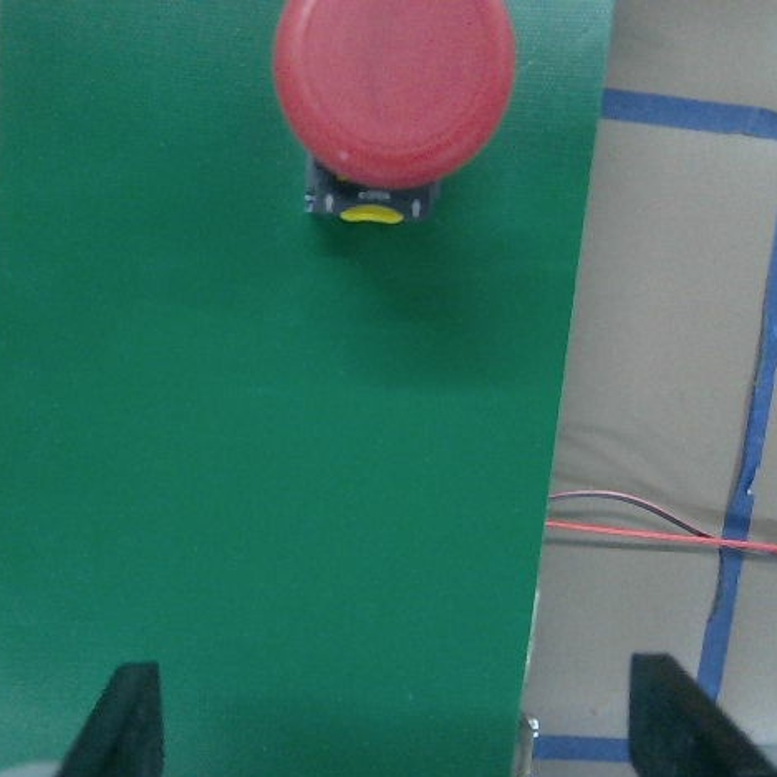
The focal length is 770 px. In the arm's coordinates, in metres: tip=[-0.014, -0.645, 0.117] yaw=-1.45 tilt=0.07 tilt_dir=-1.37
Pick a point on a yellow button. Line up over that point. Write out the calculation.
Yellow button: pixel (375, 214)
Spot straight below the gripper: (363, 591)
Gap right in the image: about 0.002 m
Gap up in the image: about 0.097 m
Image right, in the arm's axes = (cos(yaw), sin(yaw)) = (cos(-1.45), sin(-1.45)) = (0.121, -0.993)
Image up, in the arm's axes = (-sin(yaw), cos(yaw)) = (0.993, 0.121)
Move = gap right * image right + gap up * image up = 0.002 * (0.121, -0.993) + 0.097 * (0.993, 0.121) = (0.097, 0.010) m
Target = tip + move = (-0.014, -0.645) + (0.097, 0.010) = (0.083, -0.635) m
Distance to move = sqrt(0.097^2 + 0.010^2) = 0.098 m
Lined up before moving (within 0.02 m)? 0.098 >= 0.02, so no
